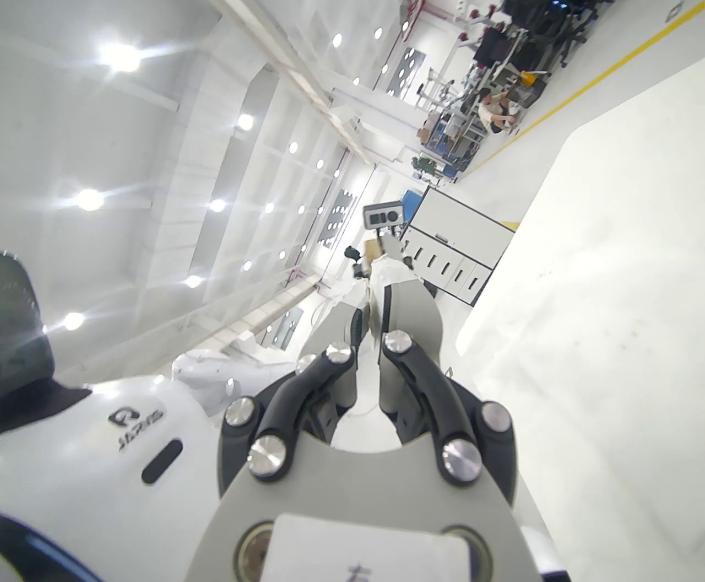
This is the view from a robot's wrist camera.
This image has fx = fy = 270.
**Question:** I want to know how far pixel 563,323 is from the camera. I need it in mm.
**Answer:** That's 349 millimeters.

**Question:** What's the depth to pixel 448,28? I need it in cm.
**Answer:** Looks like 659 centimeters.

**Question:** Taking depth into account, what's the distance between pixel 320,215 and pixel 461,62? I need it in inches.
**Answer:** Estimated: 211 inches.

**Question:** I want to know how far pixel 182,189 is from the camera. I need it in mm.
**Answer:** The camera is 3657 millimeters from pixel 182,189.

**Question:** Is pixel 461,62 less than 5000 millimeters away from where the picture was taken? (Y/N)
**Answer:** N

